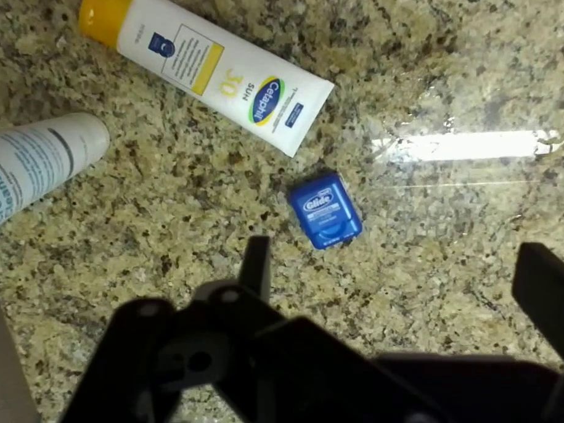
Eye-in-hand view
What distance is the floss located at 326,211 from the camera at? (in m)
0.333m
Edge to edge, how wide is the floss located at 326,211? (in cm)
4.2cm
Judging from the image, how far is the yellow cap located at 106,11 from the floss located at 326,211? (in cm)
19.2cm
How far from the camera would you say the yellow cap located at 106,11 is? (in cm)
27.9cm
